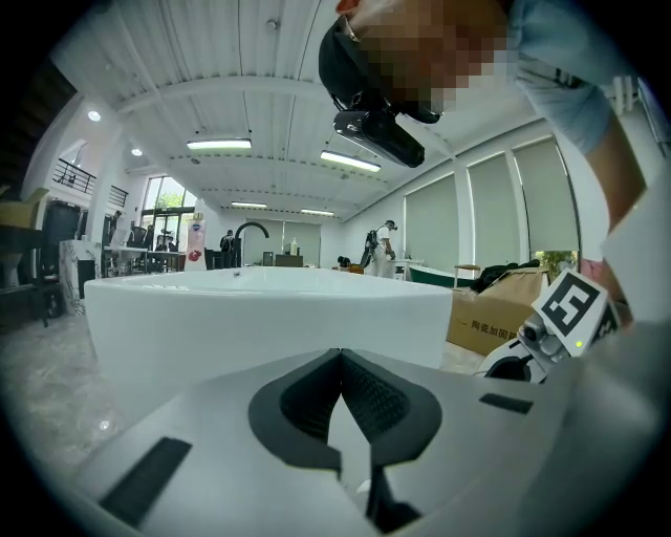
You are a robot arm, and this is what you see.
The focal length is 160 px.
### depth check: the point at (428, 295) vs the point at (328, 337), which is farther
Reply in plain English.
The point at (428, 295) sits farther back.

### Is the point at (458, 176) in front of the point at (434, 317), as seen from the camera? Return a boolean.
False

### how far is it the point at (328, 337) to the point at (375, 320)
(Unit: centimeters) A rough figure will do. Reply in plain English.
7 cm

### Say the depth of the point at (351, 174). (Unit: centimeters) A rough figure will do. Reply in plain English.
Roughly 345 cm from the viewpoint.

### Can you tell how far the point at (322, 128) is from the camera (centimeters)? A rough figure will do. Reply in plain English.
210 cm from the camera.

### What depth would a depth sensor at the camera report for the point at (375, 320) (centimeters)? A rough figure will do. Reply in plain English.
21 cm.

